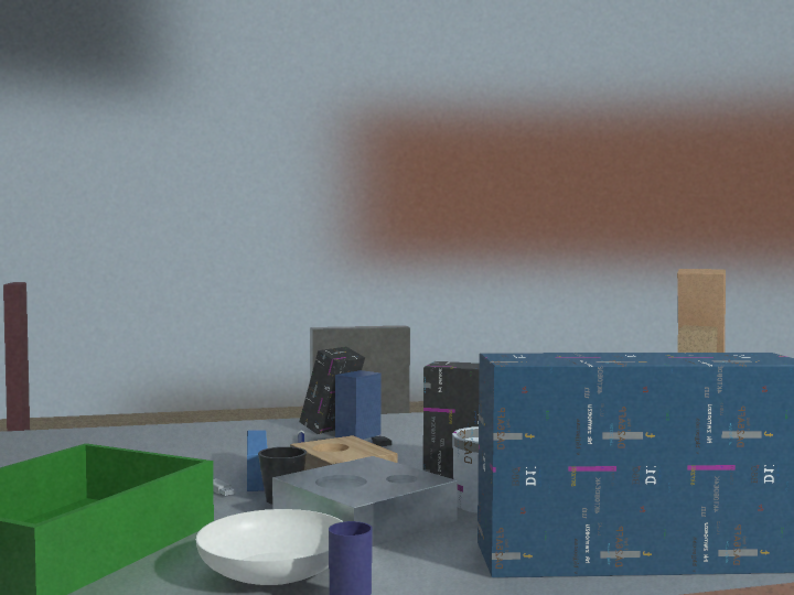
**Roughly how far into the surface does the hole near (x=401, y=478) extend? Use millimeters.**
4 millimetres

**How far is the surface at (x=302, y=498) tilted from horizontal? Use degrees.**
90 degrees

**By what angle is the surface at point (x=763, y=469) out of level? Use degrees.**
90 degrees

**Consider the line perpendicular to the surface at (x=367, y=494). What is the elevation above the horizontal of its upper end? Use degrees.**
90 degrees

